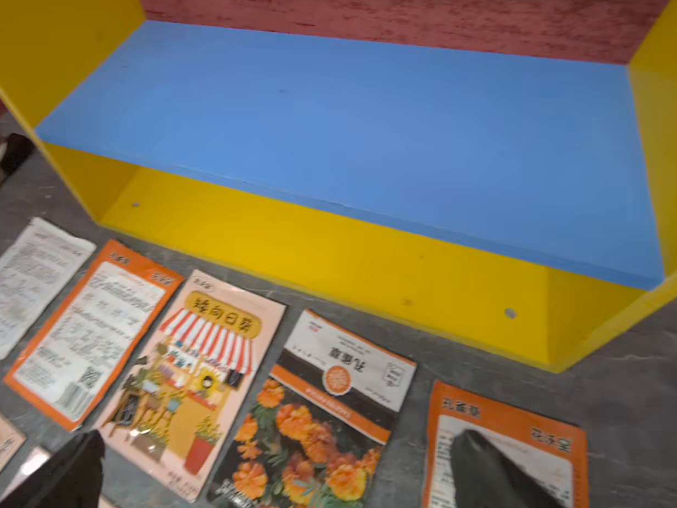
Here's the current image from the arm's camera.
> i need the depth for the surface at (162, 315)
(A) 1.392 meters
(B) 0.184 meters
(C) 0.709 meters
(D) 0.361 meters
(D) 0.361 meters
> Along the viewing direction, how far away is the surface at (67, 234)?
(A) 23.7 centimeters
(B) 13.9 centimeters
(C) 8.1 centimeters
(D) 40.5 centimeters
(D) 40.5 centimeters
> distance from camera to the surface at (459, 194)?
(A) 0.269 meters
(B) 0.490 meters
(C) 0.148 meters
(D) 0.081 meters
(A) 0.269 meters
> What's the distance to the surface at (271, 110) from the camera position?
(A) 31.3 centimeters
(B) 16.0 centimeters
(A) 31.3 centimeters
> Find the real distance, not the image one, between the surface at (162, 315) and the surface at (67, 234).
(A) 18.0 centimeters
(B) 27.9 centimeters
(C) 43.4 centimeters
(A) 18.0 centimeters
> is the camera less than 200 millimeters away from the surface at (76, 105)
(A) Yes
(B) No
(B) No
